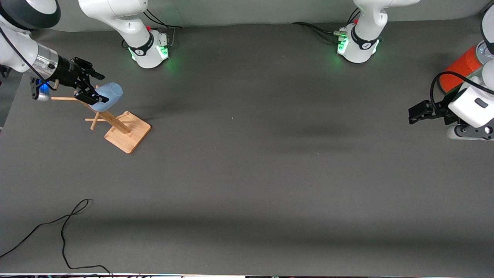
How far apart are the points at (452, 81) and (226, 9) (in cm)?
108.9
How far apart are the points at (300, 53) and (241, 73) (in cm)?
31.6
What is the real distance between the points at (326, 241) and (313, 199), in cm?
16.1
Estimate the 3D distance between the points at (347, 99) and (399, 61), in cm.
33.9
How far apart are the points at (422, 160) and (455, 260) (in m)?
0.376
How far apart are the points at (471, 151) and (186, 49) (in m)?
1.365
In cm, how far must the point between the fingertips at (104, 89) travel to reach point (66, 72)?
15.2
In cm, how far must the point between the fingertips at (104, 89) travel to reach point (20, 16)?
31.4
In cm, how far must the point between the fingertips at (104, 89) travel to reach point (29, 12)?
31.5
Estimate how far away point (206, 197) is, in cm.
103.2
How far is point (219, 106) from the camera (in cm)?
117.3
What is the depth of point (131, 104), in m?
1.195
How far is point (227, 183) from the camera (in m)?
1.051
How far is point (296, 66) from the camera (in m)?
1.232
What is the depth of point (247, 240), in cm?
96.9
